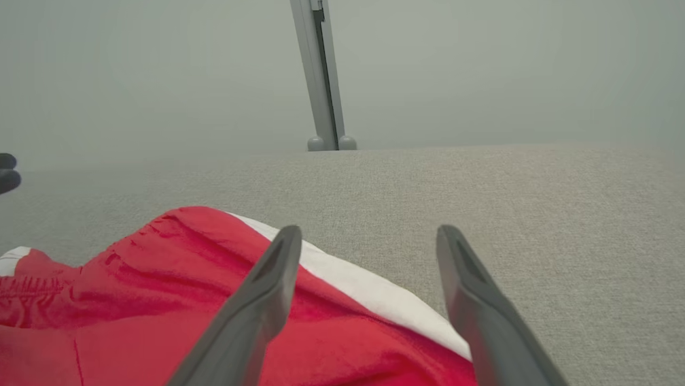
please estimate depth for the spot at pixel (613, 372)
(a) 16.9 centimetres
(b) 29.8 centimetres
(a) 16.9 centimetres
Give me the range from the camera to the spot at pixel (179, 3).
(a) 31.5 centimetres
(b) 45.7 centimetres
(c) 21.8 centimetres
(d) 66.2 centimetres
(d) 66.2 centimetres
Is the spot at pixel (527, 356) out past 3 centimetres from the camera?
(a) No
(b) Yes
(b) Yes
